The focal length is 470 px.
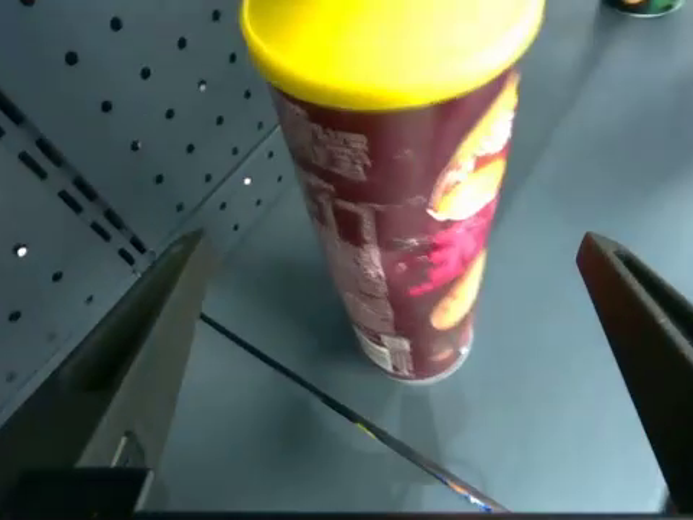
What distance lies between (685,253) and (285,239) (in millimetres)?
252

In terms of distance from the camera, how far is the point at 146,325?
0.310 feet

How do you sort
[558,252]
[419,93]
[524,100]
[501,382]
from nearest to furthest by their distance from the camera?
1. [419,93]
2. [501,382]
3. [558,252]
4. [524,100]

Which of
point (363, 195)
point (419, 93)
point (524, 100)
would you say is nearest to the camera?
point (419, 93)

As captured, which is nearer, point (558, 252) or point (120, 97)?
point (120, 97)

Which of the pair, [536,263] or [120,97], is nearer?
[120,97]

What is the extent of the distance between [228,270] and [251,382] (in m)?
0.08

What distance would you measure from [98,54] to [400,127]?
0.544 ft

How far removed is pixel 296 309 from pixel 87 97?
15.8 centimetres

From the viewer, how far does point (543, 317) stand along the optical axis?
27.4cm

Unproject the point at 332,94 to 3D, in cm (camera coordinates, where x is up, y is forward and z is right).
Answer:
(3.6, 10.5, -0.3)

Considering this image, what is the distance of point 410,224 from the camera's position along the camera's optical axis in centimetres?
14.3

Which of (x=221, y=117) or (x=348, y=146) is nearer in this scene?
(x=348, y=146)

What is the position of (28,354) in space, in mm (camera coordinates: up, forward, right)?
(-47, 242, -159)

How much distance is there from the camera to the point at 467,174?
0.430ft

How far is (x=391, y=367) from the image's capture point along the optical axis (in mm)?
253

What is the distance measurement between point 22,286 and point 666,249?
0.35 meters

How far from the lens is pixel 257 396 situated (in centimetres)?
27.6

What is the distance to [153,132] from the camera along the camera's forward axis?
0.25 metres

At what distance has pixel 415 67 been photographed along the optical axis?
0.10 metres

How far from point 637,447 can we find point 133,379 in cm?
24.3

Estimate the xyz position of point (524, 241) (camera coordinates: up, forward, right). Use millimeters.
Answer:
(11, 303, 115)

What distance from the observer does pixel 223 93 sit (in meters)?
0.28
